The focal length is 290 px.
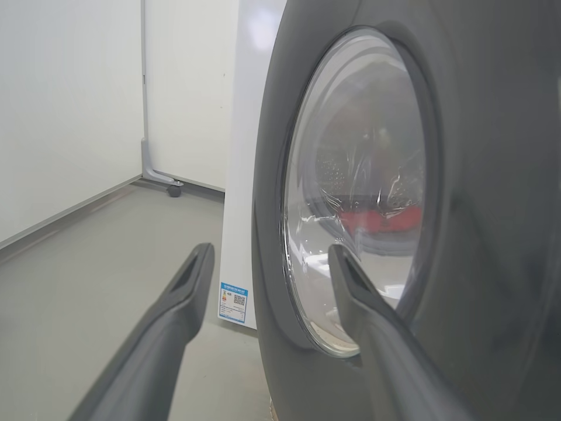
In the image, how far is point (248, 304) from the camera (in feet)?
1.982

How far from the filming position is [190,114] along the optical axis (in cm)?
108.8

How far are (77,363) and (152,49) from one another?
39.47 inches

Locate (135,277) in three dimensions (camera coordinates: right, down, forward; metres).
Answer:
(-0.384, 0.179, 0.753)

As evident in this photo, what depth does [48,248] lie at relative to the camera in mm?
785

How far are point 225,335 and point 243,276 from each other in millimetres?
175

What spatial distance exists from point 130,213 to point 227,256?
0.648 m

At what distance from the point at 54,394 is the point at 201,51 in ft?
3.326

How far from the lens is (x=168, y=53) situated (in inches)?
39.52

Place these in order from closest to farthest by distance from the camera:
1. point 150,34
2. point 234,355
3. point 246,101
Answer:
point 246,101, point 234,355, point 150,34

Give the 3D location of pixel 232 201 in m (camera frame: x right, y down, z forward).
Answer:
(-0.086, -0.015, 0.511)

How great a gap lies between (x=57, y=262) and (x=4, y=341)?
9.92 inches

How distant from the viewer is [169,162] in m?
1.200

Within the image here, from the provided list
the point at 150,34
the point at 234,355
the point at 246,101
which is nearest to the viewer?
the point at 246,101

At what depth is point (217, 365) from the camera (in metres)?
0.581

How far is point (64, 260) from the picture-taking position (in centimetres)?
75.9

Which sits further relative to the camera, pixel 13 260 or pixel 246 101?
pixel 13 260

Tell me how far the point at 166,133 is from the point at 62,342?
2.694ft

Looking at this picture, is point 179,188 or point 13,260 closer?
point 13,260

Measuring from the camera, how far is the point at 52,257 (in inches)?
29.86

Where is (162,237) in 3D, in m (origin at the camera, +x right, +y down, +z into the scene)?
(-0.385, 0.091, 0.934)

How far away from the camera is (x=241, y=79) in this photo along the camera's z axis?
0.417 m

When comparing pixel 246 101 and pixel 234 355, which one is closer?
pixel 246 101
